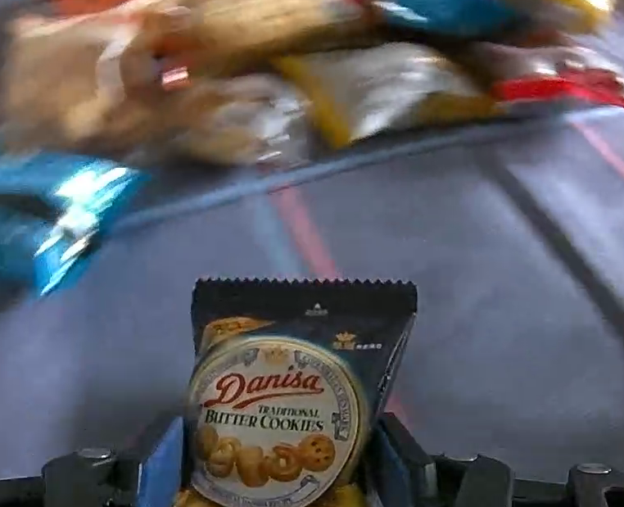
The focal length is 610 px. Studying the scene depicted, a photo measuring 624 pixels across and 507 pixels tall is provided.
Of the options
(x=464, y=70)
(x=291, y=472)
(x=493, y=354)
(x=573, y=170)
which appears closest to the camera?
(x=291, y=472)

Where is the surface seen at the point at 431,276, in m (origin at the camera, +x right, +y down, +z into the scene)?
(0.041, 0.008, 0.210)

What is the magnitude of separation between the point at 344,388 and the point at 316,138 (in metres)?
0.163

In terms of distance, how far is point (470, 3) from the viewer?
10.78 inches

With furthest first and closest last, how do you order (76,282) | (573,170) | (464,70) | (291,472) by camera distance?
(464,70), (573,170), (76,282), (291,472)

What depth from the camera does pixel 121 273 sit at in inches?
8.54

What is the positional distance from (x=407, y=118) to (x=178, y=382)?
15.0 cm

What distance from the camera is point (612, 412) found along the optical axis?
0.554 feet

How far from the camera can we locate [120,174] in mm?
225

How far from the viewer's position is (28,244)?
0.194m

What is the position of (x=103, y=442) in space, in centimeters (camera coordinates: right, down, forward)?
(-6.2, 5.6, 16.8)

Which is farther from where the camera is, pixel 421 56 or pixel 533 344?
pixel 421 56

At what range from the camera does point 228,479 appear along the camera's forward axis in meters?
0.124

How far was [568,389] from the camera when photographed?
175mm

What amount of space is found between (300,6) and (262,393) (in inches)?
8.24

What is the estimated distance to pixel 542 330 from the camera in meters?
0.191

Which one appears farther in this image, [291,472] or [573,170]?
[573,170]

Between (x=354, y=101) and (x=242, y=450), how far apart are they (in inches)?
6.79

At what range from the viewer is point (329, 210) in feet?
0.773

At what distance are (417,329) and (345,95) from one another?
4.55 inches

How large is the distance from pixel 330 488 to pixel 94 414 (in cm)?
8.9

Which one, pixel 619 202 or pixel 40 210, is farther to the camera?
pixel 619 202

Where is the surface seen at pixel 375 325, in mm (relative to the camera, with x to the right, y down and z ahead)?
(13, 15, 128)
